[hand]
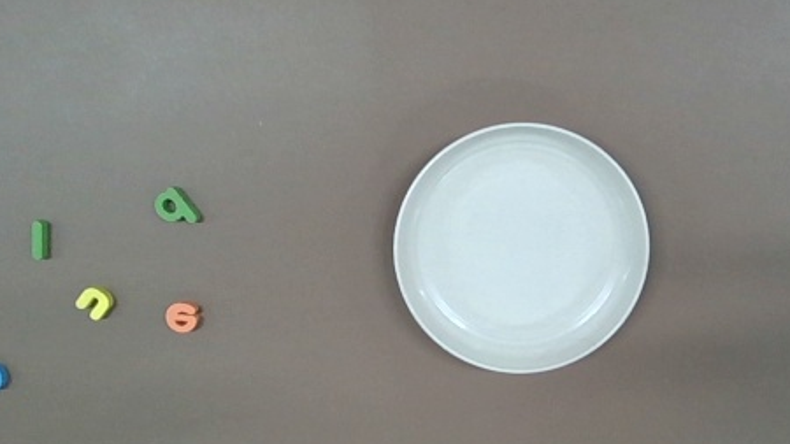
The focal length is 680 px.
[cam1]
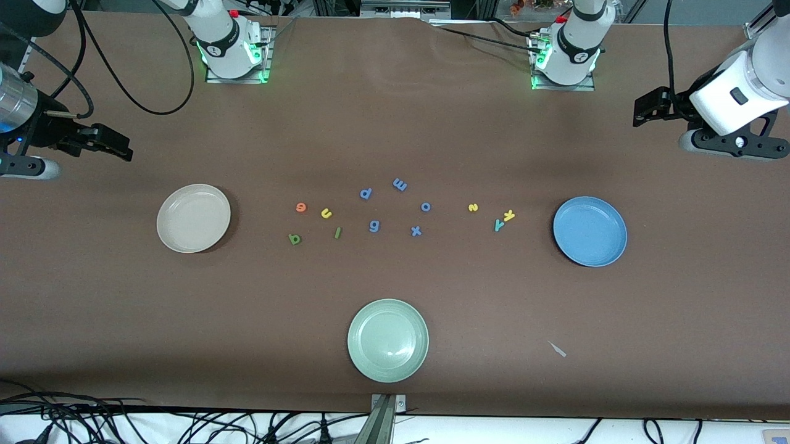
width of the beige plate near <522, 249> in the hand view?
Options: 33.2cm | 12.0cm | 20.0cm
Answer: 20.0cm
